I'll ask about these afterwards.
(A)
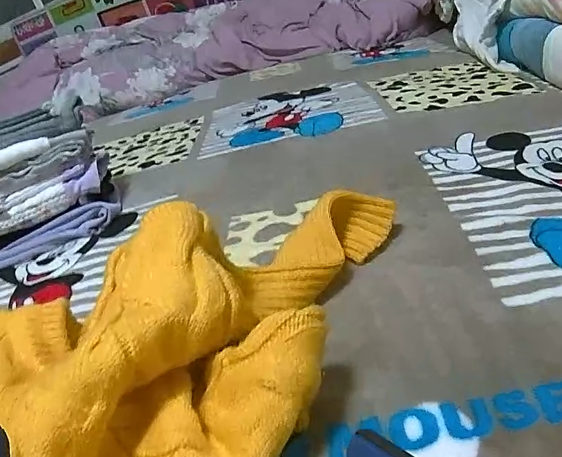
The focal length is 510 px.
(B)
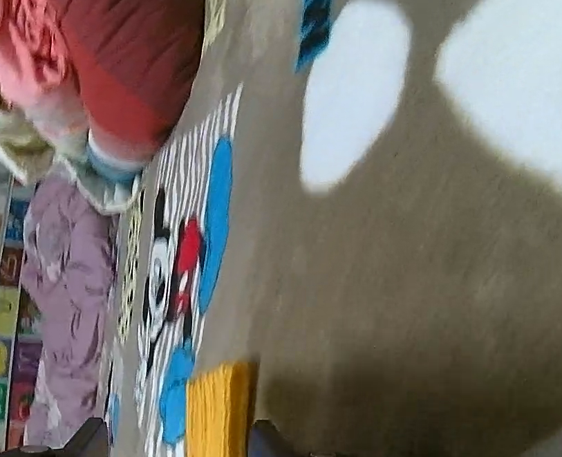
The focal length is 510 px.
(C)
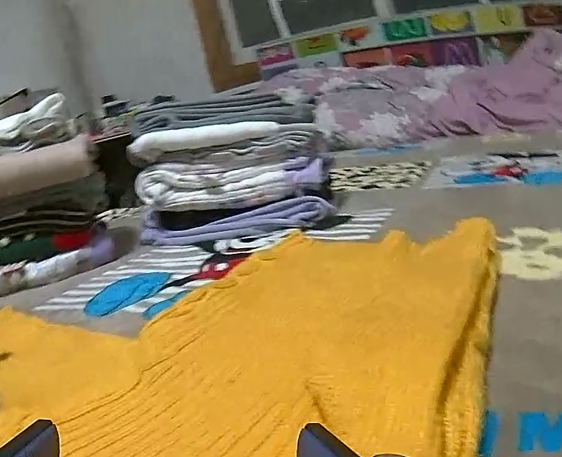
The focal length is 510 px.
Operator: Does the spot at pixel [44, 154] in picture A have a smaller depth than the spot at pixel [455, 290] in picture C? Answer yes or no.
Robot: no
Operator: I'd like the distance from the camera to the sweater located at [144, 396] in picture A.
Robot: 24.5 centimetres
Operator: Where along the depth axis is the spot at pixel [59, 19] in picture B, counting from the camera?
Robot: 45.8 centimetres
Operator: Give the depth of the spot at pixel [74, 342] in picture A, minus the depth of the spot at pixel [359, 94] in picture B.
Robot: 17.1 centimetres
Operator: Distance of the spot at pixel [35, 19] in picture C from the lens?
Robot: 219.0 centimetres
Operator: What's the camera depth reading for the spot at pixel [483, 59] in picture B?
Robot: 9.7 centimetres
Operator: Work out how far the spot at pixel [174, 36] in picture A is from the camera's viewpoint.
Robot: 159.6 centimetres
